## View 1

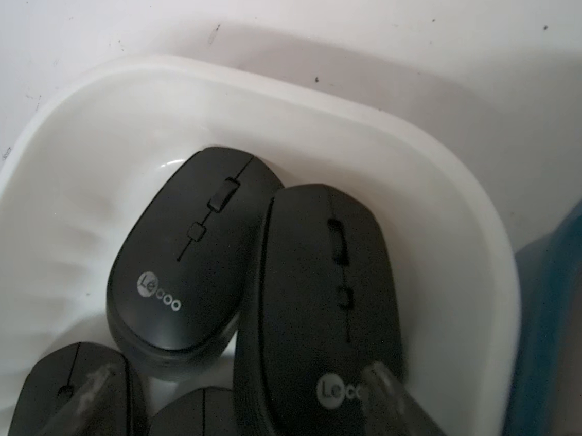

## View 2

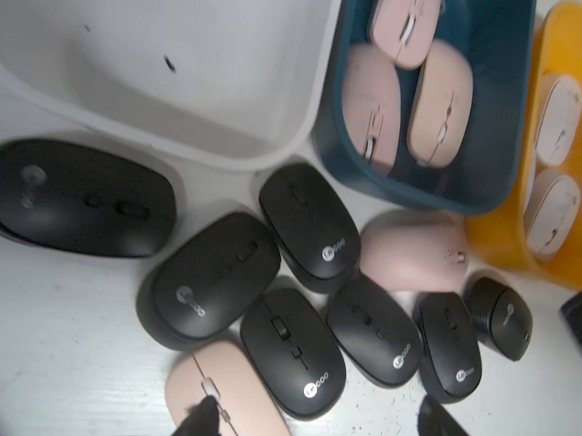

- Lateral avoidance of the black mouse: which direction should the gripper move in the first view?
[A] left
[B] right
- [B]
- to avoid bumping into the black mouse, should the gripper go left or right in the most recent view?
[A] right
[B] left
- [A]
